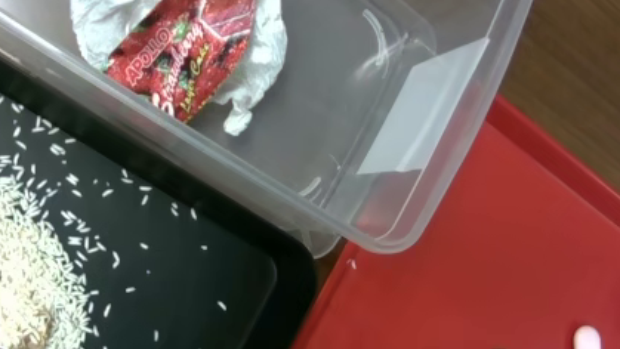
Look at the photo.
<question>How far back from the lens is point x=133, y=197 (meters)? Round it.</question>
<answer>The camera is 0.27 meters from point x=133, y=197.</answer>
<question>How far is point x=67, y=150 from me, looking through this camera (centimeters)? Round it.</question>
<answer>It's roughly 26 centimeters from the lens.</answer>
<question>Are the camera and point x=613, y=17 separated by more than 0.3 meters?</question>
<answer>yes</answer>
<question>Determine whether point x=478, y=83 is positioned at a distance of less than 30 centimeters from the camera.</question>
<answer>yes</answer>
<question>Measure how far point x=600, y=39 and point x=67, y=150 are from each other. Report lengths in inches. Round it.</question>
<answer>17 inches or so.</answer>
